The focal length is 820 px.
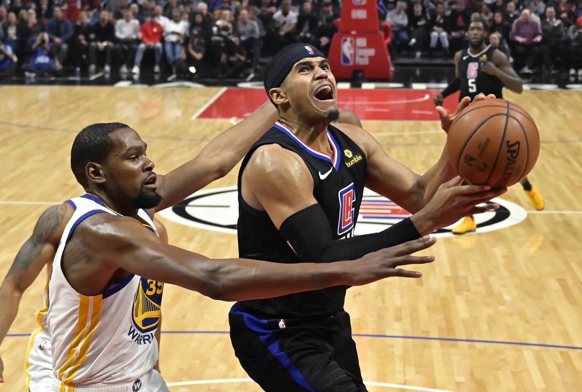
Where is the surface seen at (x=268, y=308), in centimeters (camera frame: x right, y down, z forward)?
(-10, 52, 375)

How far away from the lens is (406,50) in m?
21.0

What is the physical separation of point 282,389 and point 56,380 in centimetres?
97

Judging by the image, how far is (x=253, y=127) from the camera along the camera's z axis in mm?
4570

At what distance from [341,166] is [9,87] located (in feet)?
51.1

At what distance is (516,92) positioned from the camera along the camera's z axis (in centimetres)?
945

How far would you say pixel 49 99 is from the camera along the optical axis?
1652 centimetres

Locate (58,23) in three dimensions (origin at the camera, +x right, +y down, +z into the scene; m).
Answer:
(-5.76, -4.29, 20.38)

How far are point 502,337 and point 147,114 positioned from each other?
994 cm

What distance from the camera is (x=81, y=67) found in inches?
808

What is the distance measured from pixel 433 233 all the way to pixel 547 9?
1252cm

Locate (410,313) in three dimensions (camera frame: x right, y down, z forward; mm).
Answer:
(955, 936, 6547)

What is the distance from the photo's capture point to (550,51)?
19297 millimetres

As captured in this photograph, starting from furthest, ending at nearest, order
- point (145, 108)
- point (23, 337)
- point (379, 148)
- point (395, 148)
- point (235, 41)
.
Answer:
point (235, 41) > point (145, 108) > point (395, 148) > point (23, 337) > point (379, 148)

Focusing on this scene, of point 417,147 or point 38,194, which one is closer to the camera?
point 38,194

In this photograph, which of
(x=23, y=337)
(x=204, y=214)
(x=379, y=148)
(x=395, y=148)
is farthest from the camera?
(x=395, y=148)

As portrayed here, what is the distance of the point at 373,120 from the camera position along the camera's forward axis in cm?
1421

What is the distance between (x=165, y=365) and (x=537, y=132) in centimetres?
315

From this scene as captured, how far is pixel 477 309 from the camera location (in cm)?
659

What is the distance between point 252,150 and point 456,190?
1014mm

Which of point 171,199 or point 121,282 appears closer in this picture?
point 121,282

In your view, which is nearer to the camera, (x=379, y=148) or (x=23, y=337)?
(x=379, y=148)

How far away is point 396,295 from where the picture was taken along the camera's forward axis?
6.97 meters
